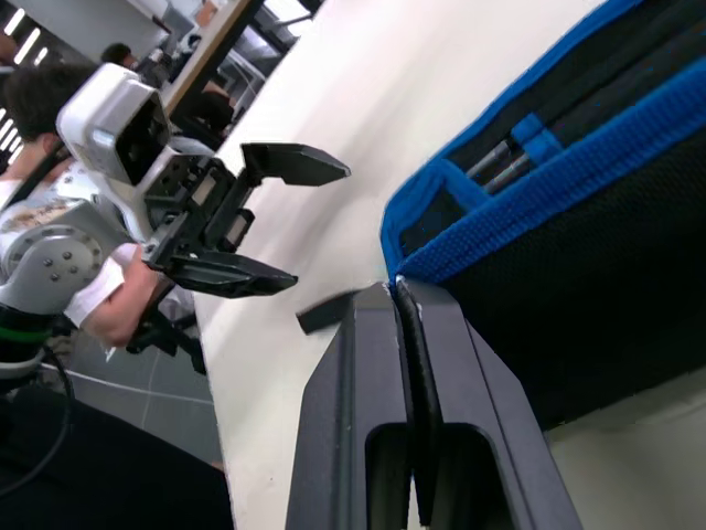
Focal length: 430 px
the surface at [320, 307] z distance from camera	239 mm.
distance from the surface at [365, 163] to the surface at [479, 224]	214 mm.
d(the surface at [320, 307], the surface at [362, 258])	36 mm.
